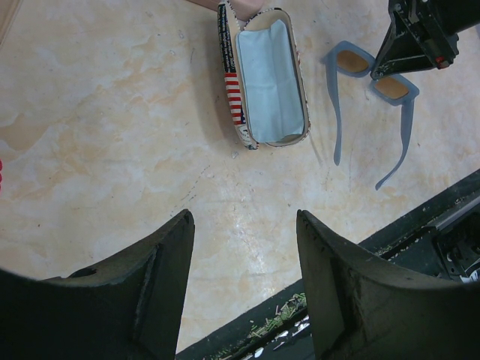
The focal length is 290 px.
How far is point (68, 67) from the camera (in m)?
0.28
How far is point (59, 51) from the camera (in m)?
0.27
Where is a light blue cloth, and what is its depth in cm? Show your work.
Position in the image: (271, 84)
Edge pixels: (259, 31), (280, 139)
Apparent span = sqrt((280 - 259)^2 + (139 - 31)^2) = 110 px
True span ≈ 13.4 cm
Depth = focal length * true span / apparent span = 290 * 13.4 / 110 = 35.3 cm
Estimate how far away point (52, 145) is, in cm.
26.1
